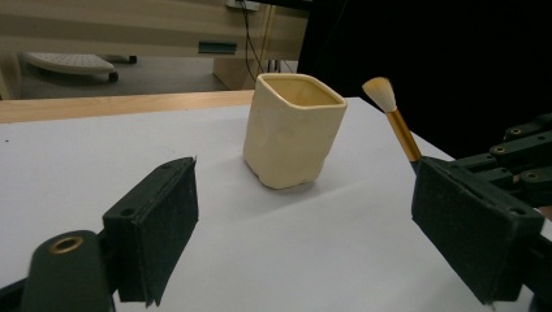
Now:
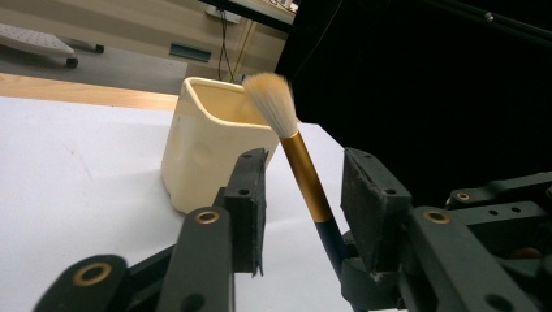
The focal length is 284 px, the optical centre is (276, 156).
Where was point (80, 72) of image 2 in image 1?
[121, 84]
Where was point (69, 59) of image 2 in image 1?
[111, 73]
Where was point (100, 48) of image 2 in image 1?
[133, 59]
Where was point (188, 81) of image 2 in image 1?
[260, 77]
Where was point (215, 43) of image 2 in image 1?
[238, 34]
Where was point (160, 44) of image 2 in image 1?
[189, 45]
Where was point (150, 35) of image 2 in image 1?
[179, 38]
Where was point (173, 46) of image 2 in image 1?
[201, 44]
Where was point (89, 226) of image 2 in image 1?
[207, 205]
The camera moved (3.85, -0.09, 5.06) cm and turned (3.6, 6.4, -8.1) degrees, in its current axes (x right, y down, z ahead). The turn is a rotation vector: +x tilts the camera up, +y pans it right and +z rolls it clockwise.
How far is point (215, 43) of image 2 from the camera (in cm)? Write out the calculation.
Match in image 1: (238, 34)
Lens distortion: small
With the camera's turn undone = (238, 34) rotated by (-3.6, -6.4, 8.1) degrees = (223, 46)
Disparity in x = 223 − 215 = 8 px, too small to triangulate
Depth ≈ 143.3 cm
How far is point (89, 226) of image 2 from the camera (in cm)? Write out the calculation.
Match in image 1: (207, 205)
Lens distortion: small
With the camera's turn undone = (207, 205) rotated by (-3.6, -6.4, 8.1) degrees = (163, 213)
Disparity in x = 163 − 89 = 74 px
Pixels from centre = 163 − 276 = -113 px
Depth = (focal length × move right − pixels from centre × move ahead) ÷ disparity = (284 × 3.85 − (-113) × 5.06) ÷ 74 = (1093.4 − (-571.78)) ÷ 74 = 1665.18 ÷ 74 = 22.5 cm
